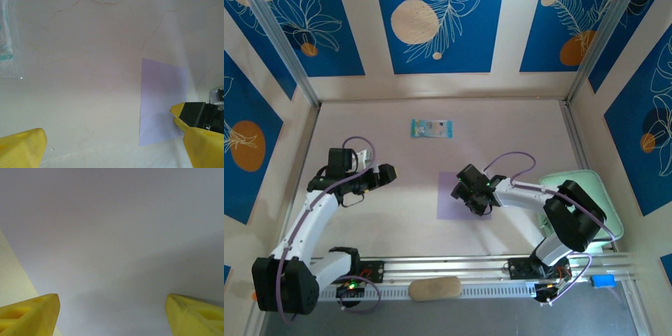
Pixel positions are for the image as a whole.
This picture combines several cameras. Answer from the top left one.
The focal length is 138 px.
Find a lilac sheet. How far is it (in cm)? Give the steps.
Position in the image: (161, 91)
Edge pixels: (162, 141), (164, 63)
Apparent span = √((164 - 162)² + (141 - 63)²) = 78 px
Real span ≈ 19.7 cm
Distance = focal length × real span / apparent span = 138 × 19.7 / 78 = 34.9 cm
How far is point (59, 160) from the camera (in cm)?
20.4
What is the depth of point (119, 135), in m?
0.270
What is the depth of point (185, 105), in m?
0.284
